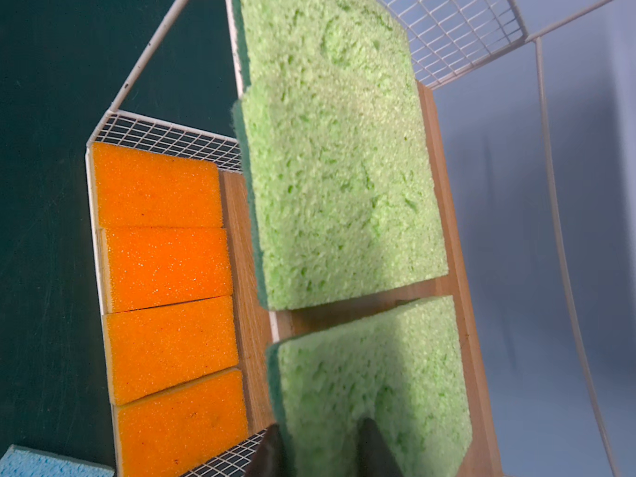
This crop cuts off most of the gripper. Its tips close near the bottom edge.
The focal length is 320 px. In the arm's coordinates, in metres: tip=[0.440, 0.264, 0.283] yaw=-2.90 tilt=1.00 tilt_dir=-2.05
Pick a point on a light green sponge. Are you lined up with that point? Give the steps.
Light green sponge: at (374, 389)
Going straight down, the gripper lands at: (311, 439)
Error right in the picture ≈ 0.023 m
Error up in the picture ≈ 0.012 m
Picture right, in the arm's axes = (cos(yaw), sin(yaw)) = (cos(-2.90), sin(-2.90)) = (-0.971, -0.239)
Picture up, in the arm's axes = (-sin(yaw), cos(yaw)) = (0.239, -0.971)
Move = error right × picture right + error up × picture up = 0.023 × (-0.971, -0.239) + 0.012 × (0.239, -0.971) = (-0.019, -0.017) m
Target = tip + move = (0.440, 0.264) + (-0.019, -0.017) = (0.421, 0.247) m
Length of the move = √((-0.019)² + (-0.017)²) = 0.025 m
Lined up (within 0.02 m)? 0.025 ≥ 0.02, so no
